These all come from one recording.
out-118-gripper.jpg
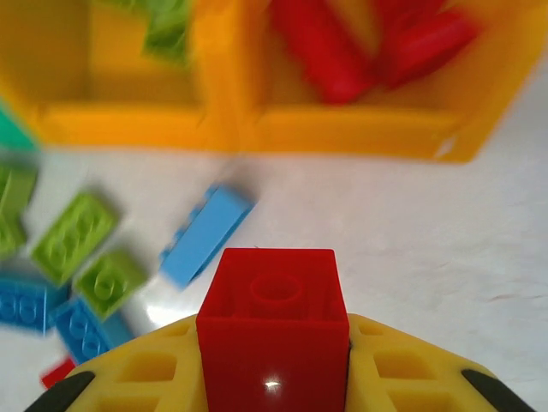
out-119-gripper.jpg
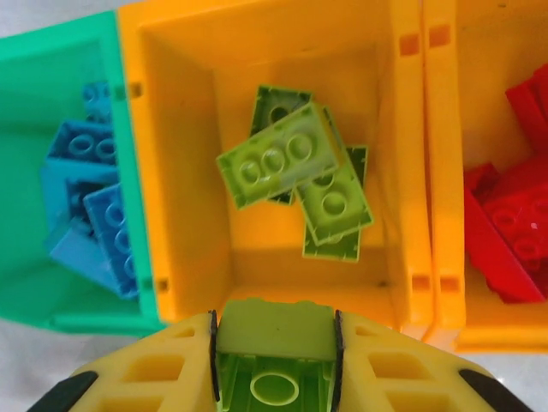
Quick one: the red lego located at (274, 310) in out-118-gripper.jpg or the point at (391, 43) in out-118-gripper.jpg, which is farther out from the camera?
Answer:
The point at (391, 43) in out-118-gripper.jpg.
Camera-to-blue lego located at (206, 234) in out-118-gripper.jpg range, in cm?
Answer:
19.1 cm.
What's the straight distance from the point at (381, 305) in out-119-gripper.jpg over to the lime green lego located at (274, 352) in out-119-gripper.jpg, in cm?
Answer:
12.8 cm.
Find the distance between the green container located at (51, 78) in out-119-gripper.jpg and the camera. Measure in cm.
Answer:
19.6 cm.
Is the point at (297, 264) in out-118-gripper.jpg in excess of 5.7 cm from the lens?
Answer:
Yes.
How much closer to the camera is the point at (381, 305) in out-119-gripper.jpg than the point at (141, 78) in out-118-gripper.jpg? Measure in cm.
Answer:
3.0 cm.
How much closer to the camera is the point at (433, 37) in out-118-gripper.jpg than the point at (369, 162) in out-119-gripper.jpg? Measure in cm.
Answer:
4.9 cm.
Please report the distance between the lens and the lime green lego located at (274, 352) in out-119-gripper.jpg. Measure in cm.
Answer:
7.6 cm.
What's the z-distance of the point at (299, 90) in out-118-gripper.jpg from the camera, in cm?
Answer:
20.1 cm.
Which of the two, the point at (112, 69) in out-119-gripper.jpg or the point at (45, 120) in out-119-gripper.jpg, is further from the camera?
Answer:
The point at (45, 120) in out-119-gripper.jpg.
